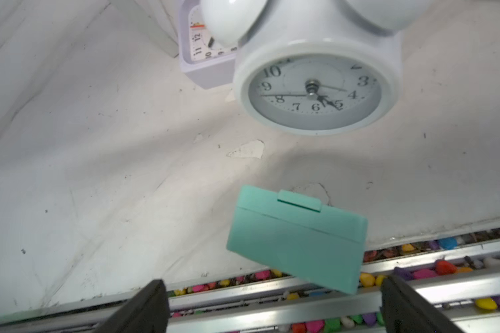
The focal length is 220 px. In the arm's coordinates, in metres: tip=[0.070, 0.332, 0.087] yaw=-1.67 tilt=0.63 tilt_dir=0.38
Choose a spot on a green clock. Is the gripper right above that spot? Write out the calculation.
Green clock: at (297, 241)
Where the gripper would land: (283, 277)
Offset right in the picture ≈ 0.006 m
Offset up in the picture ≈ 0.016 m
Picture right, in the arm's axes = (cos(yaw), sin(yaw)) = (cos(-1.67), sin(-1.67)) = (-0.099, -0.995)
Picture up, in the arm's axes = (-sin(yaw), cos(yaw)) = (0.995, -0.099)
Move = offset right × picture right + offset up × picture up = 0.006 × (-0.099, -0.995) + 0.016 × (0.995, -0.099) = (0.015, -0.008) m
Goal = tip + move = (0.070, 0.332) + (0.015, -0.008) = (0.085, 0.324) m
Distance to move = √(0.015² + (-0.008)²) = 0.017 m
Lined up (within 0.02 m)? 0.017 < 0.02, so yes
